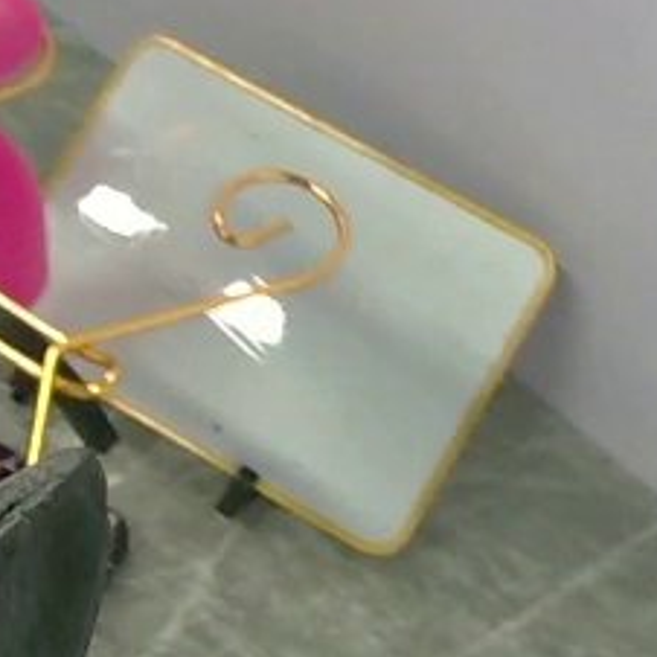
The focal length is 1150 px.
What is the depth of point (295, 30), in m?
0.74
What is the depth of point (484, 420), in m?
0.77
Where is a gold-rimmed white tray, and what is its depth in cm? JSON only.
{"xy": [347, 388], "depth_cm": 67.8}
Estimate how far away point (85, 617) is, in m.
0.14
